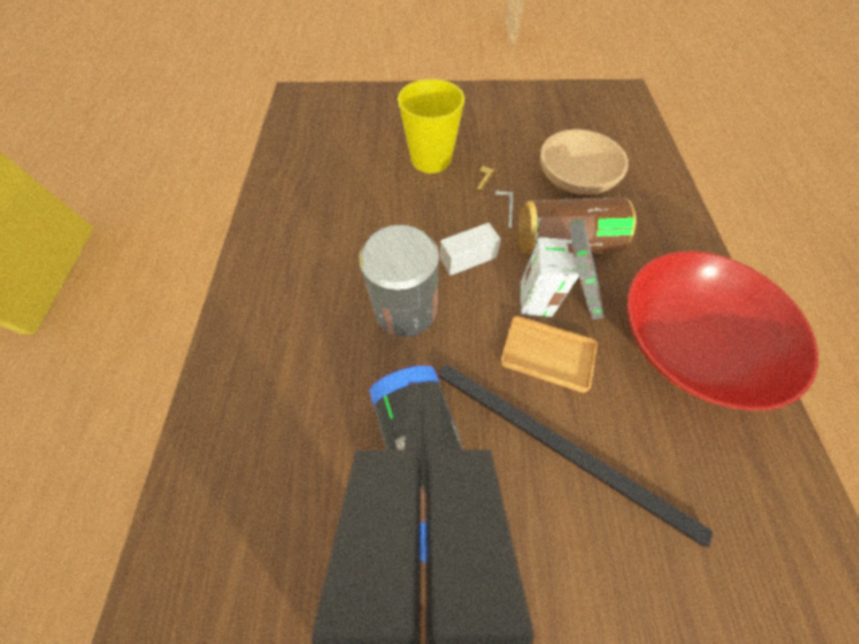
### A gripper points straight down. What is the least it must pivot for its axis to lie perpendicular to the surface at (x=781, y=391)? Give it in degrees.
61 degrees.

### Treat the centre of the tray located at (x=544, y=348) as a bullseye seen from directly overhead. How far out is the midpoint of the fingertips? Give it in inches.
7.0 inches.

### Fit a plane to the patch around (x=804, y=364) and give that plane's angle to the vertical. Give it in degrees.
25 degrees.

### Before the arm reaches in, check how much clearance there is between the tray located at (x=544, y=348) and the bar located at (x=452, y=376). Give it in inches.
1.4 inches.

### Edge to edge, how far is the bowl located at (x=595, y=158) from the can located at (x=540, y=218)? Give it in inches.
1.3 inches.

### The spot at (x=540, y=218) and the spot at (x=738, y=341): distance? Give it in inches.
10.3 inches.

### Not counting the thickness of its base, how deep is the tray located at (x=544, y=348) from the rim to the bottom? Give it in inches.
0.3 inches.

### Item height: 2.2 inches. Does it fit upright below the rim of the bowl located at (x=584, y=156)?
No.

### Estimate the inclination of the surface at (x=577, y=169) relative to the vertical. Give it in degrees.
90 degrees.

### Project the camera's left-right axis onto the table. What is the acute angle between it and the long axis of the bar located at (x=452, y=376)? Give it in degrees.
34 degrees.

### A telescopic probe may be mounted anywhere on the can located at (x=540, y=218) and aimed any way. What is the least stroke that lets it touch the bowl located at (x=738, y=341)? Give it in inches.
1.4 inches.

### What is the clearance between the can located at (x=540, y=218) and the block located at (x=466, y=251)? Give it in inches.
1.3 inches.

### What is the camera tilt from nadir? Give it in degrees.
27 degrees.

